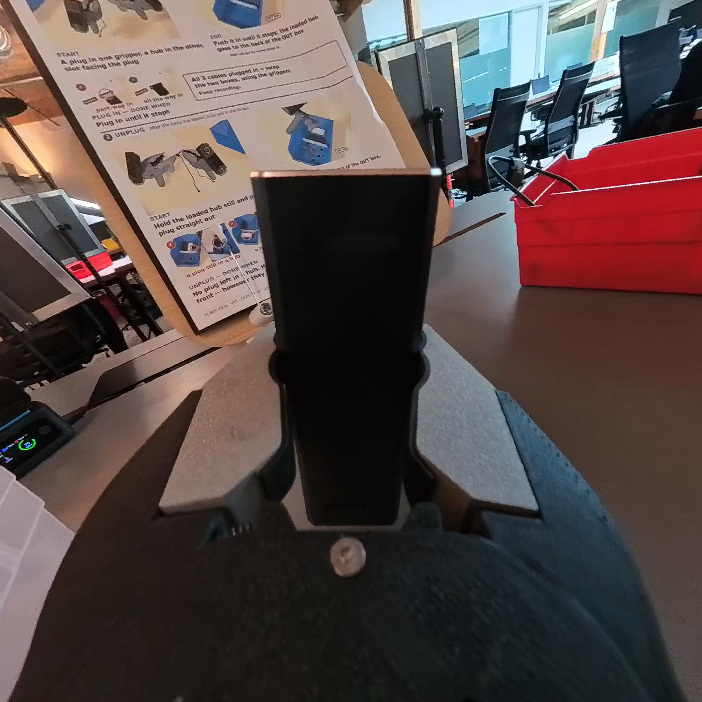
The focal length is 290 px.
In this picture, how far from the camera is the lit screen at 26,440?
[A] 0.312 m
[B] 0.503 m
[A] 0.312 m
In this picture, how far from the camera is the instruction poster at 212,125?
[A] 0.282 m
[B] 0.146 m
[A] 0.282 m
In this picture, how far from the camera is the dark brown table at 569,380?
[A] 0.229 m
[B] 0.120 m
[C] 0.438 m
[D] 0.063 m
[A] 0.229 m
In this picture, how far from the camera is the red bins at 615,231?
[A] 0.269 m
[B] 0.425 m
[A] 0.269 m
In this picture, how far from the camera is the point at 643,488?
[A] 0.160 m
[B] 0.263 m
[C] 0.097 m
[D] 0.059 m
[A] 0.160 m
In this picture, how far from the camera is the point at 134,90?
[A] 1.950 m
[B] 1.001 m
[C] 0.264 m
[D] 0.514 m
[C] 0.264 m
